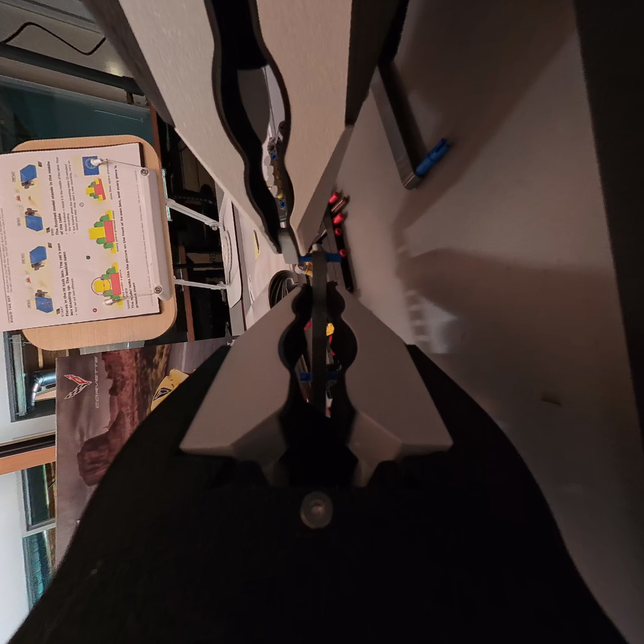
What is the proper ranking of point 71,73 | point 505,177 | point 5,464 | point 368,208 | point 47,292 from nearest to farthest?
1. point 505,177
2. point 368,208
3. point 47,292
4. point 71,73
5. point 5,464

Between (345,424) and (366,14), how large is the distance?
0.107 m

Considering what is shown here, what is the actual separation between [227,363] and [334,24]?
9.8cm

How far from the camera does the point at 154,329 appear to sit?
1.462ft

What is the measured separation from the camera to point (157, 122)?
1.552 m

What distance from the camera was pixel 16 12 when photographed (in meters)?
3.027

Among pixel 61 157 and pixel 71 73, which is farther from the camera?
pixel 71 73

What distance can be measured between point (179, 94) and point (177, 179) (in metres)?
2.082

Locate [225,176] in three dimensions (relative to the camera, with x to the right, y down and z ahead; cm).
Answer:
(-3.8, -5.7, 10.6)

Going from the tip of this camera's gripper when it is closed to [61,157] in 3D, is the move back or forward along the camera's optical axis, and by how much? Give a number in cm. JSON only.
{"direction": "forward", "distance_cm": 28.5}

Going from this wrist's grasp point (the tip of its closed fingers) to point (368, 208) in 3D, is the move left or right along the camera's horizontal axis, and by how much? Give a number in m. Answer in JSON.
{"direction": "right", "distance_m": 0.028}

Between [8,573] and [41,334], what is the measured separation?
159.02 inches

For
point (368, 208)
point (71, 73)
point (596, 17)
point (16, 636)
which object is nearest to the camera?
point (16, 636)

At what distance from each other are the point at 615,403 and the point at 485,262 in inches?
2.27

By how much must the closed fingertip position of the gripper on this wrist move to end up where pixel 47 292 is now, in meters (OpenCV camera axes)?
(-0.440, -0.033, 0.280)

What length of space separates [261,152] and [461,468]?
0.413ft

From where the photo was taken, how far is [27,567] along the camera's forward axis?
2.675 meters

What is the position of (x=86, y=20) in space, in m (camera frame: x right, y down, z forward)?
(-2.886, -3.692, 3.314)

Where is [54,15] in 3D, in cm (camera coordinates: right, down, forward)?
(-314.0, -359.2, 316.7)

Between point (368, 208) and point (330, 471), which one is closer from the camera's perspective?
point (330, 471)

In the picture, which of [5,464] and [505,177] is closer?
[505,177]

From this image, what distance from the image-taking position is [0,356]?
2.827m

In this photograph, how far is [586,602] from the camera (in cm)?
4.3

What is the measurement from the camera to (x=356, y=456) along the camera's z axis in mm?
75

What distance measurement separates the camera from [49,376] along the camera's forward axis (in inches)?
147.77

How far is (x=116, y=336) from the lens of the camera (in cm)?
44.1

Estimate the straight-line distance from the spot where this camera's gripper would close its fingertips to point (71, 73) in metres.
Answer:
0.834
